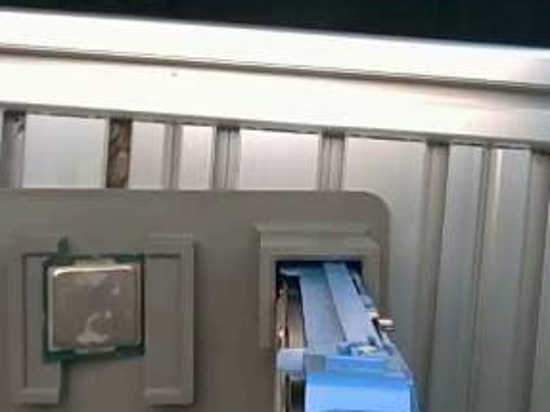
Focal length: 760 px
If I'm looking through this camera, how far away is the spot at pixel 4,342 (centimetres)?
28.4 cm
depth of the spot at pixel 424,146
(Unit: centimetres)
28.4 cm
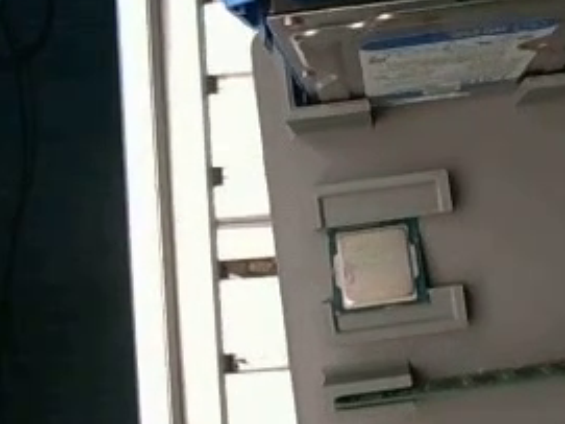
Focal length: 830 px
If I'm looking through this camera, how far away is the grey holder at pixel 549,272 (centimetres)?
33.3 cm
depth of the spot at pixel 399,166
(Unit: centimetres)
34.2 cm
